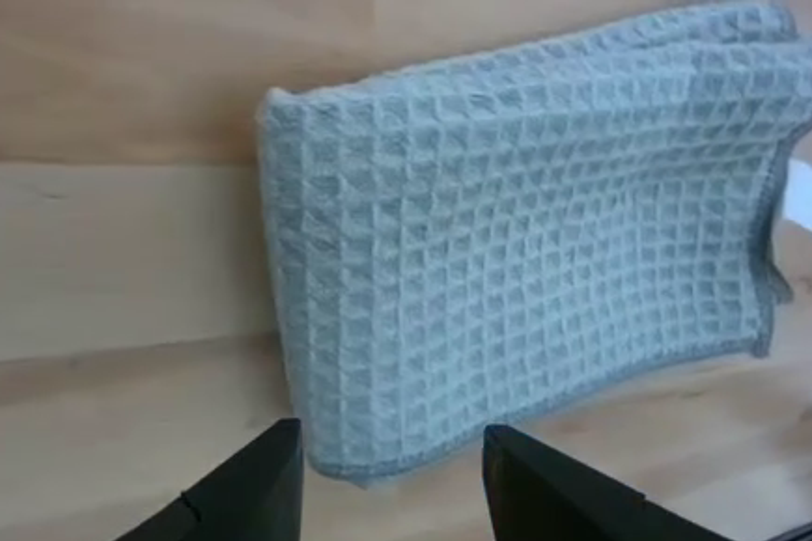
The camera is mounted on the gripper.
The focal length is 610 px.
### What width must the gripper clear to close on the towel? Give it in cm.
10.2 cm

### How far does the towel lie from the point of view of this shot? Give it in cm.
15.5 cm

